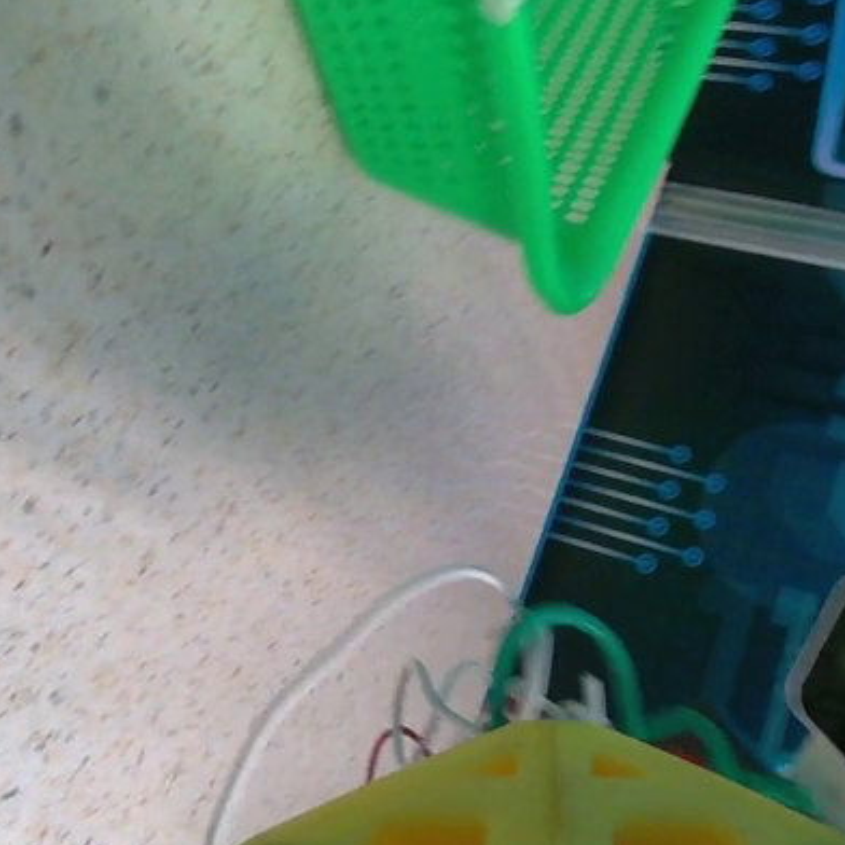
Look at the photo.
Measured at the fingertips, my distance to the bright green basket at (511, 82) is 179 millimeters.
